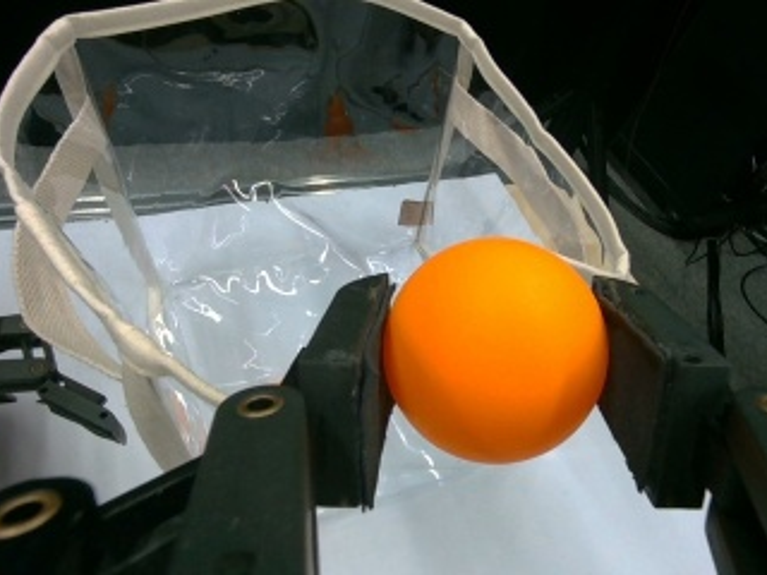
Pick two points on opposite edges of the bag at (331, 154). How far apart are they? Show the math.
Real size ≈ 24.2 cm
Edges: (17, 283), (507, 82)
Apparent size = √((507 - 17)² + (283 - 82)²) = 530 px
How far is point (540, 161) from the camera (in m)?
0.298
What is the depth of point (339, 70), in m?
0.350
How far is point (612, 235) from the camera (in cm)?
23.2
